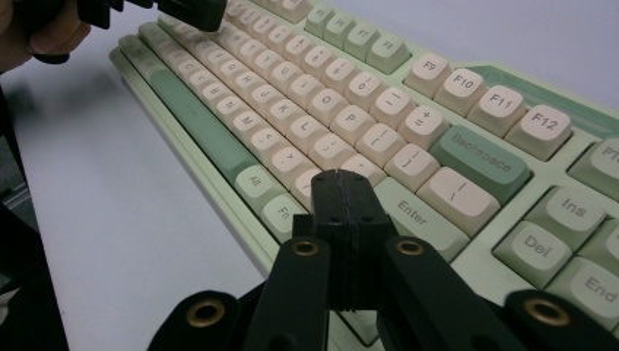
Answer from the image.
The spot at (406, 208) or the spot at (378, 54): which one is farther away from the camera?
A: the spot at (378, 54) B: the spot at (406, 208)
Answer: A
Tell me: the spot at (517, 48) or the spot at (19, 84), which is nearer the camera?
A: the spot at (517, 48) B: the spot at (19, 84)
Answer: A
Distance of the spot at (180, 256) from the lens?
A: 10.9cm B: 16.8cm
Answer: B
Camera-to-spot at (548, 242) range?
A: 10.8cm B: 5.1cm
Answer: A
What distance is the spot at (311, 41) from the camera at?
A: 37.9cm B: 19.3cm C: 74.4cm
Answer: B
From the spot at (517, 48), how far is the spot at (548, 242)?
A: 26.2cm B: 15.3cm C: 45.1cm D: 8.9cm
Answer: B
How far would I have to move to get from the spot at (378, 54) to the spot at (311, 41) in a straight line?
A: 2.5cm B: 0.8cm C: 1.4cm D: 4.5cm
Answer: D
